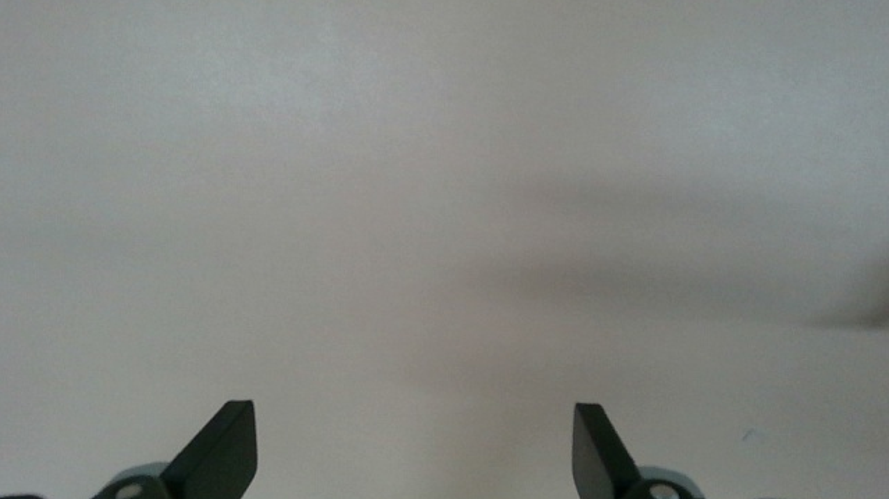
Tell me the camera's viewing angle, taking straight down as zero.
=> about 13 degrees
